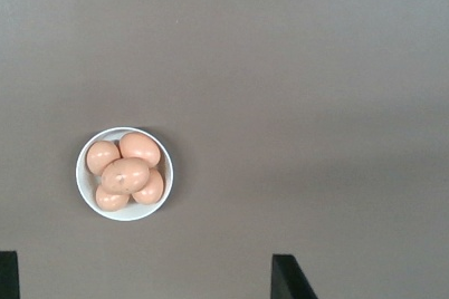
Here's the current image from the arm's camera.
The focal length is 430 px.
The bowl seen at (x=88, y=182) should sit in the middle of the final image. Adding canvas is not allowed, only trimming: which side, right or left? Format: JSON
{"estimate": "right"}
Would you need to add to the bowl seen at (x=88, y=182)'s x-coordinate to reach the centre's x? Format: JSON
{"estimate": "yes"}
